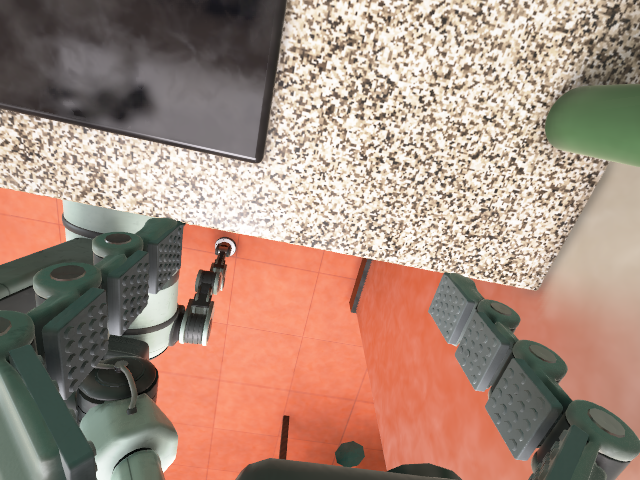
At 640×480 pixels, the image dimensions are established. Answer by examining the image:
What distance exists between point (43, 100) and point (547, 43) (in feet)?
1.805

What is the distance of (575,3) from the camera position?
34.4 centimetres

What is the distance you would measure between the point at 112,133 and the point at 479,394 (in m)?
0.673

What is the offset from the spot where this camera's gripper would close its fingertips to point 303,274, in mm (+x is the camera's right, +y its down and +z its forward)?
(-74, 147, 1380)

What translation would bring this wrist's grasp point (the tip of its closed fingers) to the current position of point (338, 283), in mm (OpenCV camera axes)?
(90, 192, 1403)

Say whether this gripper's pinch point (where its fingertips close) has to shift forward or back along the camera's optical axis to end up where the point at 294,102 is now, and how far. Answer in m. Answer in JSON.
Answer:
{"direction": "forward", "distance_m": 0.229}

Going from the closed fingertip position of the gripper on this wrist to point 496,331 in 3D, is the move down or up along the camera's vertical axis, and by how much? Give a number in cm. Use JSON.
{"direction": "down", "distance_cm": 1.8}

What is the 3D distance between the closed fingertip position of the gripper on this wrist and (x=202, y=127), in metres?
0.291

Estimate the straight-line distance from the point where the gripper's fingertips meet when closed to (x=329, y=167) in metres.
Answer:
0.279

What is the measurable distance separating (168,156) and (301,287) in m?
1.207

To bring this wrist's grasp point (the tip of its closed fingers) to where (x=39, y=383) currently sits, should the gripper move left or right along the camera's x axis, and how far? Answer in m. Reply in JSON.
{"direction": "left", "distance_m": 0.049}

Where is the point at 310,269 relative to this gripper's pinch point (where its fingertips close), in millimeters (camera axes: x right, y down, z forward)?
(-41, 123, 1370)

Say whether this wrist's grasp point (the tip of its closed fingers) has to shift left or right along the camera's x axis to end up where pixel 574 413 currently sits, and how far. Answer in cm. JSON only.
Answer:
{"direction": "right", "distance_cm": 6.7}

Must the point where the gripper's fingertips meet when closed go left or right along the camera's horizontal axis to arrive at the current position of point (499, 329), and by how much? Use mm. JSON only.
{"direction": "right", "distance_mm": 65}

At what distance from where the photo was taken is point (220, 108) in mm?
362

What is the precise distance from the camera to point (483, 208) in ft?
1.419

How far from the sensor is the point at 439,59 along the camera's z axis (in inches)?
14.27

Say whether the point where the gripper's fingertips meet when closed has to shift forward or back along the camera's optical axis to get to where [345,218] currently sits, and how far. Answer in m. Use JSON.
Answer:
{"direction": "forward", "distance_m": 0.286}

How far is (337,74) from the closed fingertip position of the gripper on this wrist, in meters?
0.295

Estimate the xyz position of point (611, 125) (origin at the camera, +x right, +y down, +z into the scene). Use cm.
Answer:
(26.6, -10.4, 30.0)
